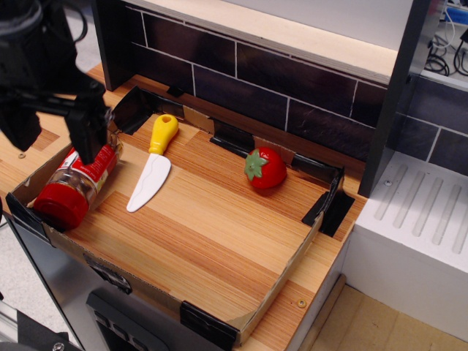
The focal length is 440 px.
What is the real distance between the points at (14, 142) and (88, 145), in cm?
6.8
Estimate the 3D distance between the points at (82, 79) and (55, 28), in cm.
3.5
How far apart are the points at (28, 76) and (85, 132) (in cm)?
4.9
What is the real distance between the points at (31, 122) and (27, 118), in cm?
0.6
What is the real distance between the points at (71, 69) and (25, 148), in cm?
8.3
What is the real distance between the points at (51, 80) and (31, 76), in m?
0.01
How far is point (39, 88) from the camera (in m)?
0.28
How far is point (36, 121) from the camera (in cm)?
34.7
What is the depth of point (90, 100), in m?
0.29
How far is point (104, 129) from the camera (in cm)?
32.8
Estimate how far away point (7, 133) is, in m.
0.33
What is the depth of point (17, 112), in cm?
33.0
